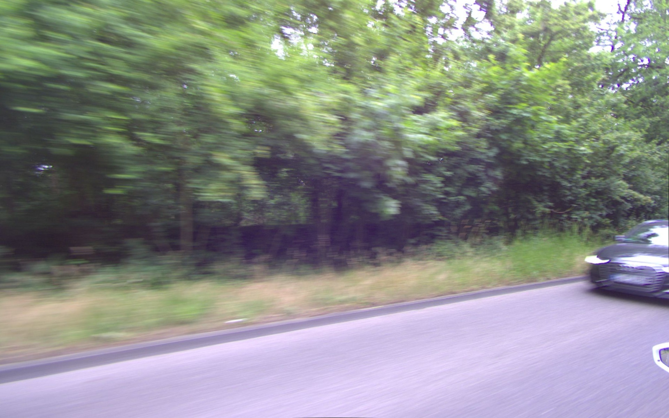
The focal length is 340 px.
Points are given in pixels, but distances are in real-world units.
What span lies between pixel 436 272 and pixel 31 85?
6658 millimetres

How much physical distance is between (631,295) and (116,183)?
9119mm

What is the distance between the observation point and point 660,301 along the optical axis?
6016 millimetres

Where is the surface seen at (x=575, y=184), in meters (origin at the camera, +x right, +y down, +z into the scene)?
(7.87, -0.87, 11.34)

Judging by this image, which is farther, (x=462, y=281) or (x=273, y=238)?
(x=273, y=238)

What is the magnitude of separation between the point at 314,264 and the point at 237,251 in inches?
70.3

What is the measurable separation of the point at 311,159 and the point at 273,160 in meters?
1.35

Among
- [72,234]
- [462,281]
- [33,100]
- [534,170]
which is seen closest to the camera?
[33,100]

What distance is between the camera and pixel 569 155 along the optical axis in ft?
32.4

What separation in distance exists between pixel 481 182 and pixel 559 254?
2570 millimetres

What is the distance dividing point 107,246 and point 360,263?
5.50m

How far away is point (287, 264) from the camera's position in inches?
293

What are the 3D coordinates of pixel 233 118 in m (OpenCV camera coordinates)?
(-1.35, -1.16, 4.46)

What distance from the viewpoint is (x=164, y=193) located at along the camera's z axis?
7.17 metres

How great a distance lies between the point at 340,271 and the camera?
7.27m

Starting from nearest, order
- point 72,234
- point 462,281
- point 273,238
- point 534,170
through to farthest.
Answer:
point 462,281
point 72,234
point 273,238
point 534,170

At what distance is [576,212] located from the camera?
11279 mm

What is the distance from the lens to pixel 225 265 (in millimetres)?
6482

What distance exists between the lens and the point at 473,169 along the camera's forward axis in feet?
29.9

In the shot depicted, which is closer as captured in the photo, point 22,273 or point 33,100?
point 33,100

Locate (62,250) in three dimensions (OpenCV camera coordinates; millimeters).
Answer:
(-5155, 704, 6440)

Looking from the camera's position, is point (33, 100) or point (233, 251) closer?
point (33, 100)

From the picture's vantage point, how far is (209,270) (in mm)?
6821
